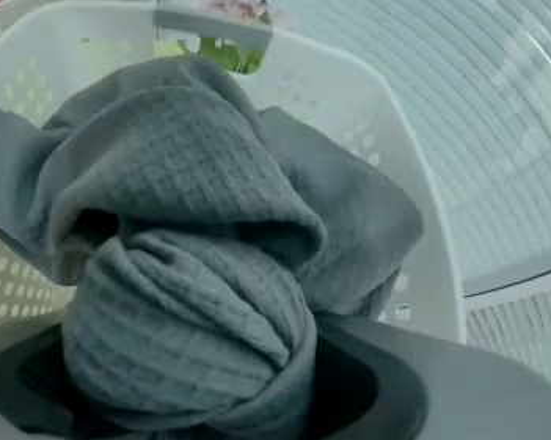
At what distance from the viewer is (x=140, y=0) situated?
20.61 inches

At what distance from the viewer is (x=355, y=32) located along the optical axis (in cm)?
32.8

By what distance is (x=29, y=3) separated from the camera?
252 mm

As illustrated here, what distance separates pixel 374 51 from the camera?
332 millimetres

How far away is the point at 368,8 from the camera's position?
0.29 meters

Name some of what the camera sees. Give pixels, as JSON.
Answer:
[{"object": "white basket", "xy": [347, 101]}, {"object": "grey cloth", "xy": [176, 178]}]

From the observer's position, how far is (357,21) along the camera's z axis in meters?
0.32

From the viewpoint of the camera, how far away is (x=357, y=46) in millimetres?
342
